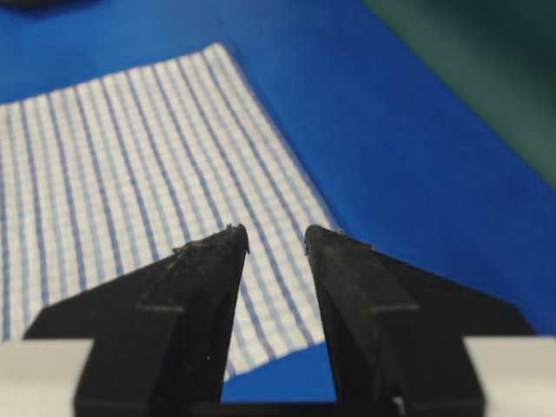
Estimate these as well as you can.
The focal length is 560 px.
Prompt: camera to the plain blue cloth seen at x=392, y=156 distance pls
Use mm. Answer in a sentence.
Response: It's roughly 479 mm from the lens.

Prompt: the depth at the spot at pixel x=211, y=217 (mm)? Tell me briefly.
Response: Close to 438 mm.

Prompt: Estimate how far from the lens the spot at pixel x=505, y=53 is. Use mm. Tell me briefly.
Response: 498 mm, roughly.

Prompt: Length of the straight line joining the spot at pixel x=505, y=53 and the plain blue cloth seen at x=392, y=156 (mm)? Tell me briefly.
Response: Looks like 141 mm.

Prompt: From the camera's point of view, which is nearer: the spot at pixel x=222, y=71 or the spot at pixel x=26, y=198? Answer in a sentence.
Response: The spot at pixel x=26, y=198 is the nearer one.

Prompt: Tell me the distance from the camera to the spot at pixel x=519, y=228. Use mm. Answer in a sentence.
Response: Its depth is about 422 mm.

Prompt: Does the spot at pixel x=387, y=236 fall at a range of less than 900 mm from the camera? (yes/no)
Response: Yes

Prompt: How far away does the spot at pixel x=373, y=197 sit from the point where this was shot (mm)? Answer in a sentence.
Response: The spot at pixel x=373, y=197 sits about 448 mm away.

